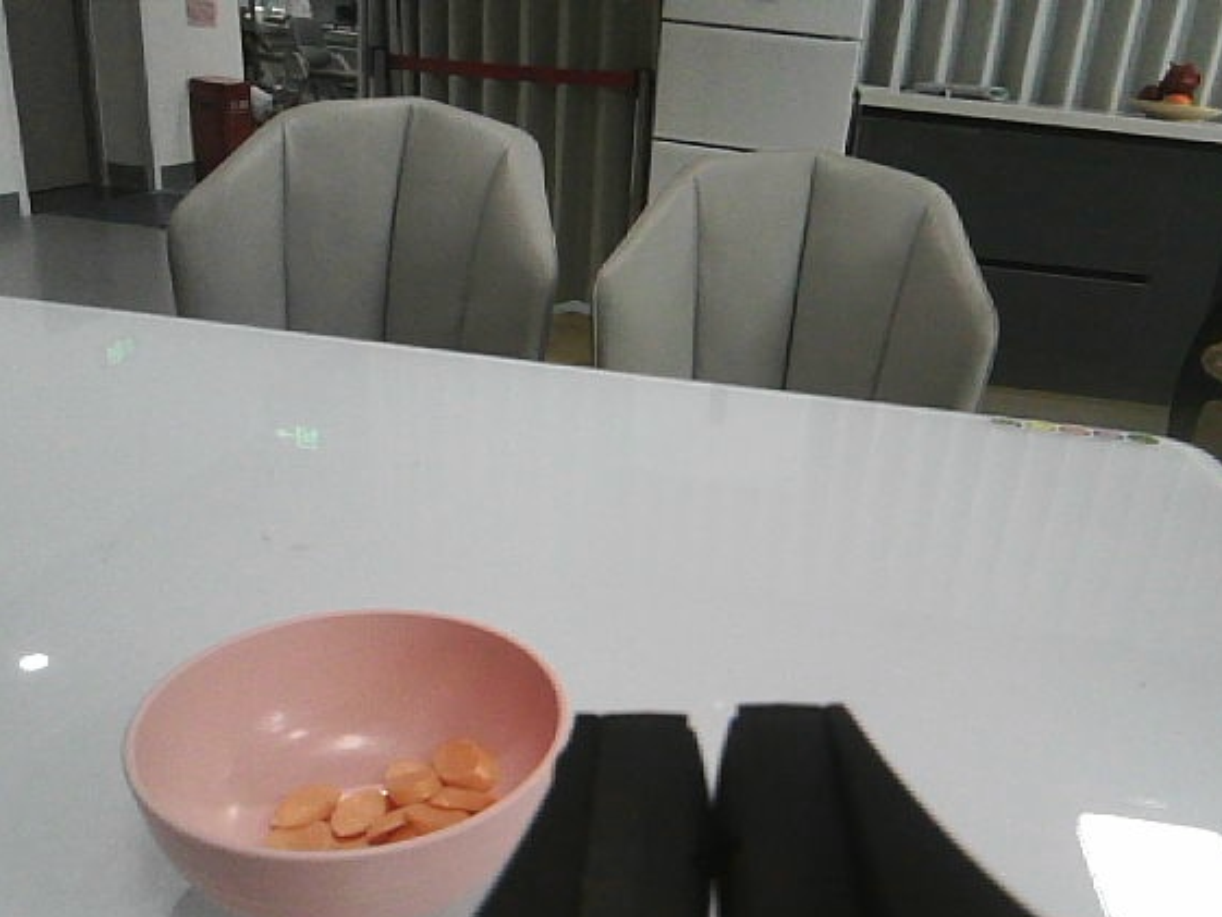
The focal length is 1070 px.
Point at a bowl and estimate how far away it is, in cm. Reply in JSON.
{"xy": [312, 698], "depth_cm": 40.2}
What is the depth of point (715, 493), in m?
0.696
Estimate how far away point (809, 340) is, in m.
1.334
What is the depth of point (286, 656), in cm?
39.9
